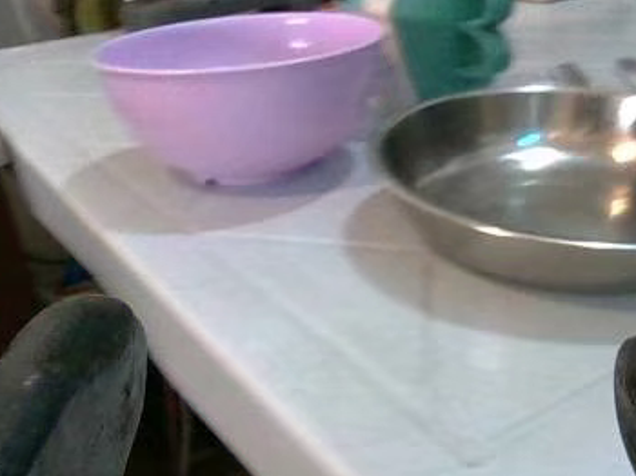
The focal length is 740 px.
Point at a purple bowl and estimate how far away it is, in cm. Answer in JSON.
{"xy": [238, 100], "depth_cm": 31.0}
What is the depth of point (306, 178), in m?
0.36
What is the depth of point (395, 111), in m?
0.43
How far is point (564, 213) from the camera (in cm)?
30.9
